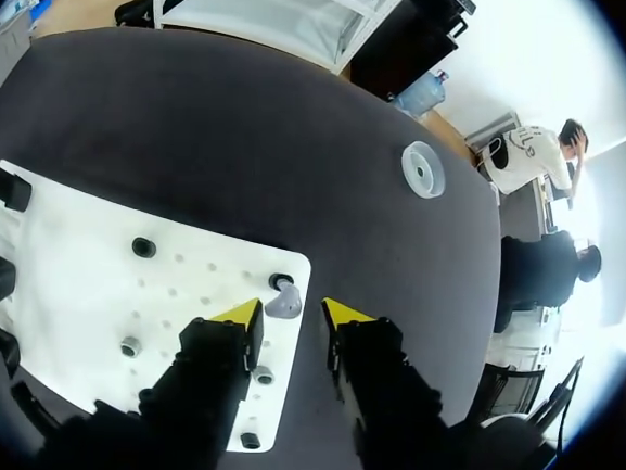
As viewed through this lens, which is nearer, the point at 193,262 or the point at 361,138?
the point at 193,262

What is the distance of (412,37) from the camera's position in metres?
0.785

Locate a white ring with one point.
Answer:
(422,169)

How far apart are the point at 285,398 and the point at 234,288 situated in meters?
0.090

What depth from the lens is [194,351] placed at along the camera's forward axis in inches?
2.92

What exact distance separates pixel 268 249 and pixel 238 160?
0.063 meters

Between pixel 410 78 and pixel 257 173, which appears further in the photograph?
pixel 410 78

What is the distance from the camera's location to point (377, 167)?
7.58 inches

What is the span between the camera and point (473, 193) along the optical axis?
27.9 cm

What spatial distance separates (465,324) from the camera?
0.765 ft

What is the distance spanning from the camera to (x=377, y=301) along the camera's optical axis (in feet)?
0.566

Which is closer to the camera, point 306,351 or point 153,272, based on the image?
point 153,272

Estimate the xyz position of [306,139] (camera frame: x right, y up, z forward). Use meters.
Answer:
(-0.004, 0.073, 0.165)

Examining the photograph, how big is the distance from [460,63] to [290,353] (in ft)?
6.358

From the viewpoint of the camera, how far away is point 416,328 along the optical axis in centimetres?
19.0

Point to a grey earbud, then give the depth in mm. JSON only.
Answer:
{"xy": [284, 295], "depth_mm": 104}

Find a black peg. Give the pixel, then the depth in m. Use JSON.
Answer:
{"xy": [143, 248], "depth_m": 0.097}

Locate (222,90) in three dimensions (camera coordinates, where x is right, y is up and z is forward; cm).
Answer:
(-6.8, 11.1, 14.1)

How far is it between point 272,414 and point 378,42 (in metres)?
1.586

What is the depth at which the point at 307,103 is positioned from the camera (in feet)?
0.564
